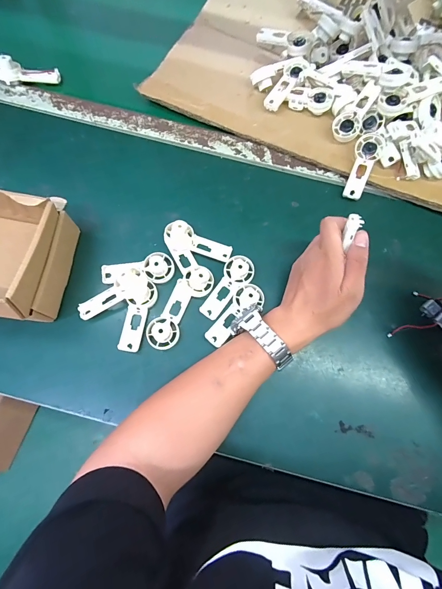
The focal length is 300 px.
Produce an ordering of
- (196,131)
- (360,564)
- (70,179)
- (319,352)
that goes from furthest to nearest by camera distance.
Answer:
1. (196,131)
2. (70,179)
3. (319,352)
4. (360,564)

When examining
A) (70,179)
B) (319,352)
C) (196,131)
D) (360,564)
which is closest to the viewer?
(360,564)

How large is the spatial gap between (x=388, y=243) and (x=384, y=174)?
0.353 feet

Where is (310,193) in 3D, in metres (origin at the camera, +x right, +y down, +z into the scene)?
(0.133, -0.150, 0.441)

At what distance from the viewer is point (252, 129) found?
0.454 meters

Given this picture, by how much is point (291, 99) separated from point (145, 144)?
0.783 feet

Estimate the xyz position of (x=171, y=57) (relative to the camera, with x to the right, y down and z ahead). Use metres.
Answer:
(-0.083, -0.396, 0.494)

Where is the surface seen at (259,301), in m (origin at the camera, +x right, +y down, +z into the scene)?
(0.050, 0.010, 0.384)

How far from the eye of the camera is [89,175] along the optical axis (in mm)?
431

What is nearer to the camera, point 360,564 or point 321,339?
point 360,564

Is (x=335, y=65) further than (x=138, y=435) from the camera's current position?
Yes

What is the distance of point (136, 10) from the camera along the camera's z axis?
620mm

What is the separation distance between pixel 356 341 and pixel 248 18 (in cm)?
59.7

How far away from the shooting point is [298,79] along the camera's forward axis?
1.485 ft

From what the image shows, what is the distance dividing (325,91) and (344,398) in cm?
45.2

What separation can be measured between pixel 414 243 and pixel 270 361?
0.284m

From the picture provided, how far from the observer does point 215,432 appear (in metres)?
0.308

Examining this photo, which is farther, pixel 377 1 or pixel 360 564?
pixel 377 1

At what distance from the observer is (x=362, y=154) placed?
0.427 m

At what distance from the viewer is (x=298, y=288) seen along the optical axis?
0.347 meters

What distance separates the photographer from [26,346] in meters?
0.357

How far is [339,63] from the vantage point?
17.77 inches

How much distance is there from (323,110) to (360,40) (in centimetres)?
13.3
